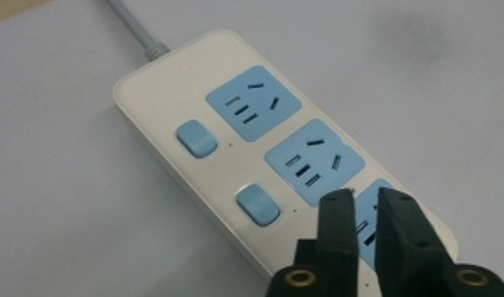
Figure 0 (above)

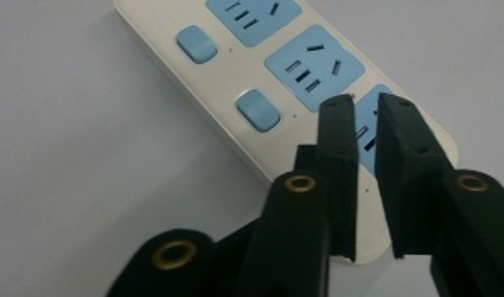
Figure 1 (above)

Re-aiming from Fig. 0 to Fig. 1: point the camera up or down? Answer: down
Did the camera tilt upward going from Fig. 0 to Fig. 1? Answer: no
